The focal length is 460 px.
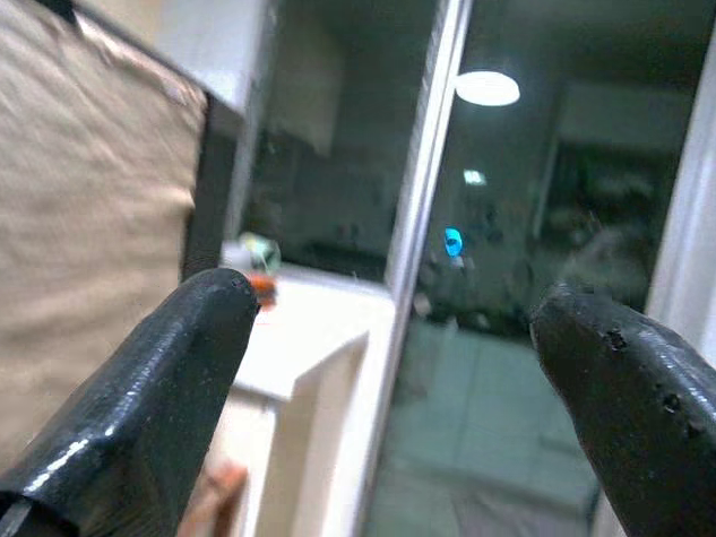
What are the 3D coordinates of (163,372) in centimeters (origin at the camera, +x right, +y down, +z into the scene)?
(-2.7, 1.5, 6.4)

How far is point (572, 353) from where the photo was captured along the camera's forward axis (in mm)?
84

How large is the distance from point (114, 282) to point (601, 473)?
371mm

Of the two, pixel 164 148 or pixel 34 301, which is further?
pixel 164 148

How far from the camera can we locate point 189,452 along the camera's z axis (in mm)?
70

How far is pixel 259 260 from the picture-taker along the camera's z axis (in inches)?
38.56

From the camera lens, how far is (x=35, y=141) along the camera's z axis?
28.6 cm

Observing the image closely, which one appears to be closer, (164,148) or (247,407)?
(164,148)

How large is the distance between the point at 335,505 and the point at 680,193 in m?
1.071

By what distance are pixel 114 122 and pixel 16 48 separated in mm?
77

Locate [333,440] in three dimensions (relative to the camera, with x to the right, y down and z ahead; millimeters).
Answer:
(-56, 383, 1021)

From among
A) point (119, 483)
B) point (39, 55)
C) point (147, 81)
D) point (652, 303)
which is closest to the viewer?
point (119, 483)

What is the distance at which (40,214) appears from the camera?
0.296 metres

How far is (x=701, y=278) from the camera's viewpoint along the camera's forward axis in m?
0.945

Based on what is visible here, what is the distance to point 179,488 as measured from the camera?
6.8 cm

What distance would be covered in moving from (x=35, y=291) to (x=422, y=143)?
92.9cm

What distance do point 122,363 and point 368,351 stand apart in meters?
1.058

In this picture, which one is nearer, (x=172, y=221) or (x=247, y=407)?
(x=172, y=221)

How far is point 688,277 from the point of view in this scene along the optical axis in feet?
3.211

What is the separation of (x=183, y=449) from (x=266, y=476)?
0.684 m

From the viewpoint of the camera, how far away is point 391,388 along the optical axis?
118.8 centimetres

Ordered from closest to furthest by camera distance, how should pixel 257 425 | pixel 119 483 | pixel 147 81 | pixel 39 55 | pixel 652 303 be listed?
pixel 119 483, pixel 39 55, pixel 147 81, pixel 257 425, pixel 652 303

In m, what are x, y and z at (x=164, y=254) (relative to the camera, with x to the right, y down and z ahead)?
(-0.176, -0.012, 0.415)
